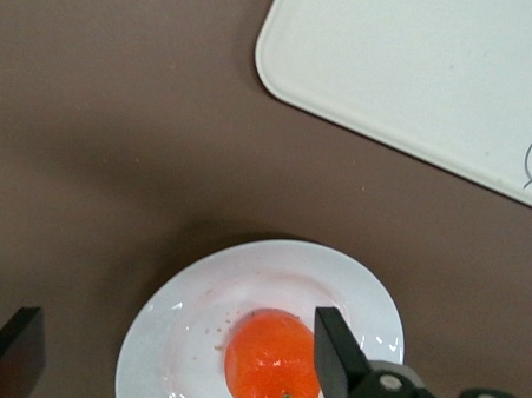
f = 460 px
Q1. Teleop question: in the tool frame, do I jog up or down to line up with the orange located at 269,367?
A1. down

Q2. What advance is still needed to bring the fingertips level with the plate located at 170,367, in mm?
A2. 188 millimeters

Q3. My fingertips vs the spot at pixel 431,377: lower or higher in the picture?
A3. higher

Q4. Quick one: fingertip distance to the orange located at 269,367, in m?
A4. 0.187 meters

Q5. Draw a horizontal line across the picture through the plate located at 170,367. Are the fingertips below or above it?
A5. above

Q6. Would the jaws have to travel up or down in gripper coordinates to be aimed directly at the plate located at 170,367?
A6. down

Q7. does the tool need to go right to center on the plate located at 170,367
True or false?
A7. false

